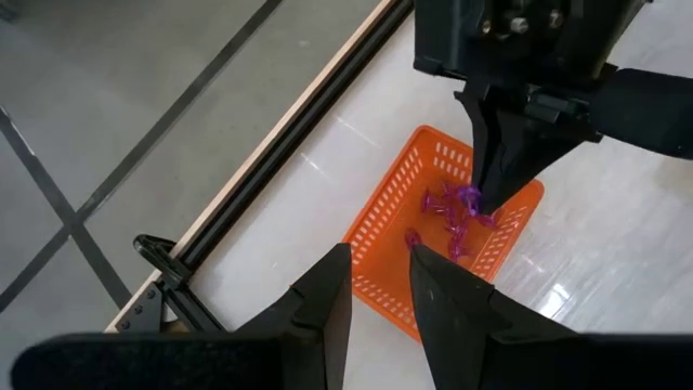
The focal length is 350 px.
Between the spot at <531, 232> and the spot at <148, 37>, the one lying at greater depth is the spot at <148, 37>.
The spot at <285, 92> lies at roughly 1.47 meters from the camera.
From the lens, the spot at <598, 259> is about 0.29 meters away.
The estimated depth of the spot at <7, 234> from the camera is 1.67 meters.
